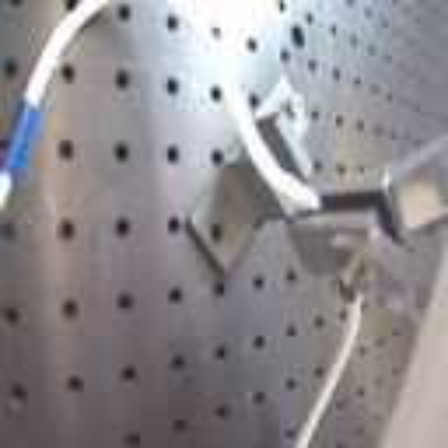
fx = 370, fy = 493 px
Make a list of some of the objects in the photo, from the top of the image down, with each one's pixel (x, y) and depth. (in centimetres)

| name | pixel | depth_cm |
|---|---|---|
| white cable | [57, 43] | 12.9 |
| gray metal bracket | [236, 201] | 18.4 |

